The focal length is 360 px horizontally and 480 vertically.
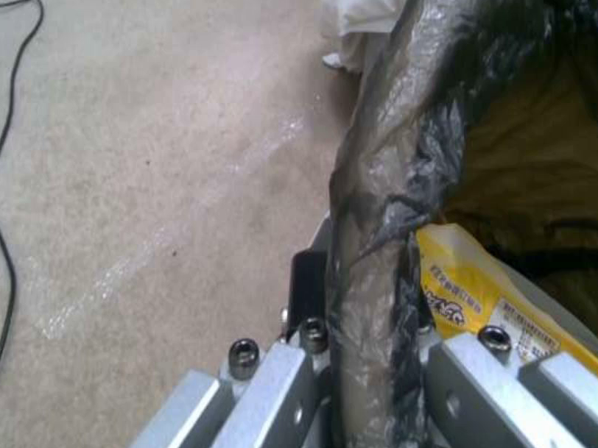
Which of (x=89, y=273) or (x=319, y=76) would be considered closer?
(x=89, y=273)

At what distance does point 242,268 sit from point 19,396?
11.37 inches

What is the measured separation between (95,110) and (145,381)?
1.552 ft

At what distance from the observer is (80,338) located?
0.477m

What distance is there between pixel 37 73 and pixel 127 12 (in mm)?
272

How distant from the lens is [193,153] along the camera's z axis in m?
0.683

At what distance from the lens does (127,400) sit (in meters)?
0.438

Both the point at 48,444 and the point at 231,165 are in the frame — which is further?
the point at 231,165

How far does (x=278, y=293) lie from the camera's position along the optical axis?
0.532 metres

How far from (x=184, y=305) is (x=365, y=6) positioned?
16.58 inches

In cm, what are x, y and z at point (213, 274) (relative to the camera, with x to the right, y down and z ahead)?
(-12.6, 5.7, 54.1)

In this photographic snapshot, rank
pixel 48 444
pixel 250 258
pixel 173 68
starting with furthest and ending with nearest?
pixel 173 68 → pixel 250 258 → pixel 48 444

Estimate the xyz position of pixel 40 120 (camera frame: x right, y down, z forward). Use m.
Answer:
(-0.493, -0.149, 0.705)

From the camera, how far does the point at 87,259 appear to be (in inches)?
21.35

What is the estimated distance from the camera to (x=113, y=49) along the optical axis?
2.824 ft

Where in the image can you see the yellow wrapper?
(476, 296)

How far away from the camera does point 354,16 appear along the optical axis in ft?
1.817

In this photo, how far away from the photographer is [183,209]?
0.607 meters
